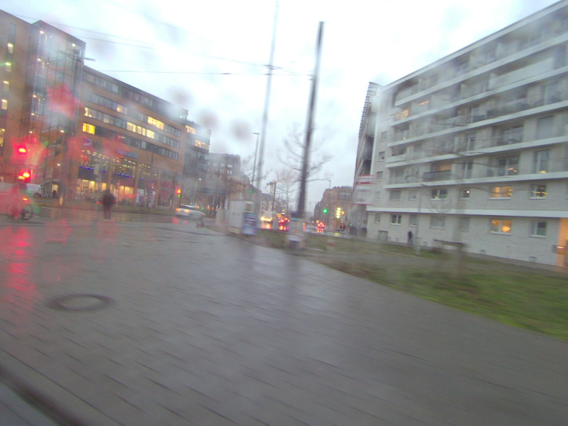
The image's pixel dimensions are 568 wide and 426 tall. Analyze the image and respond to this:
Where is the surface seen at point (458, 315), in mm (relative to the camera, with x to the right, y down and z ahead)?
(2959, 1679, 5992)

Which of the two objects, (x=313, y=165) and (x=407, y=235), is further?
(x=407, y=235)

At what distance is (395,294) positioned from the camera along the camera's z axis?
7119 mm

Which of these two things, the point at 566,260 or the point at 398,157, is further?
the point at 566,260

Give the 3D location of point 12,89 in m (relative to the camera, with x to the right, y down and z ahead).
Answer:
(-8.40, -3.69, 10.77)

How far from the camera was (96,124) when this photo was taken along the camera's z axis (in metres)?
73.9

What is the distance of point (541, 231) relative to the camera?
30.3 metres

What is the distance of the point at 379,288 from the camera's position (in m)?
7.52

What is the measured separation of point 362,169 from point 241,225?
140 feet

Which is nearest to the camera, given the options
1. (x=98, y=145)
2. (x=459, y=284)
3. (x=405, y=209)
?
(x=459, y=284)

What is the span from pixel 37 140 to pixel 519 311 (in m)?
14.2

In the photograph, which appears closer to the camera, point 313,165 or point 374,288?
point 374,288

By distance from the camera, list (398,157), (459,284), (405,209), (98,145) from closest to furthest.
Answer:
(459,284), (398,157), (405,209), (98,145)

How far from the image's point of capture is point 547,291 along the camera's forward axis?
35.1 feet

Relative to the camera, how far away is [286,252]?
12.5 m

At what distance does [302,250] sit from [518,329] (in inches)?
351

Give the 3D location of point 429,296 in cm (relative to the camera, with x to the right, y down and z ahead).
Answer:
(314, 174, 759)

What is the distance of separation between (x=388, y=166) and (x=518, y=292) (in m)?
39.6

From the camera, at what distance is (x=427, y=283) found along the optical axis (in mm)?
9061

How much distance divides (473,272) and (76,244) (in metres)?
13.7

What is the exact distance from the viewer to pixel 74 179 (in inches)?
2789

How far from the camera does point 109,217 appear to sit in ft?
66.7

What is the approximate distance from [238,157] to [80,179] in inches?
2391
